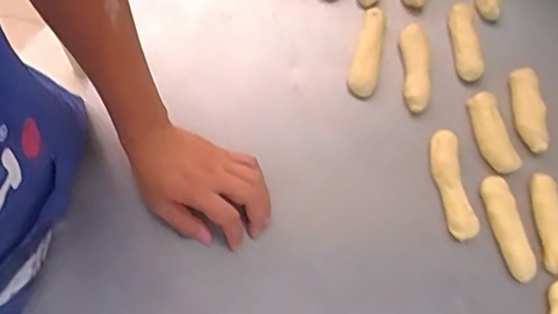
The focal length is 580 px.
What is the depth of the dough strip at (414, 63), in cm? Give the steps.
Endpoints: (412, 23), (420, 112)
True size ≈ 10.6 cm
Size in pixels = sqrt((420 - 412)^2 + (112 - 23)^2) = 89 px
Distance from the camera = focal length * true size / size in pixels = 580 * 10.6 / 89 = 69.1 cm
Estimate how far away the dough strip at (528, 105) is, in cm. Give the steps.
Endpoints: (521, 67), (537, 154)
True size ≈ 10.1 cm
Size in pixels = sqrt((537 - 521)^2 + (154 - 67)^2) = 88 px
Distance from the camera = focal length * true size / size in pixels = 580 * 10.1 / 88 = 66.6 cm
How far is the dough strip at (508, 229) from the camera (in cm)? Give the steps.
Endpoints: (489, 175), (526, 281)
True size ≈ 12.1 cm
Size in pixels = sqrt((526 - 489)^2 + (281 - 175)^2) = 112 px
Distance from the camera = focal length * true size / size in pixels = 580 * 12.1 / 112 = 62.7 cm
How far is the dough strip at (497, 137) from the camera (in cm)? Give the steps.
Endpoints: (476, 94), (508, 174)
True size ≈ 9.9 cm
Size in pixels = sqrt((508 - 476)^2 + (174 - 94)^2) = 86 px
Distance from the camera = focal length * true size / size in pixels = 580 * 9.9 / 86 = 66.8 cm
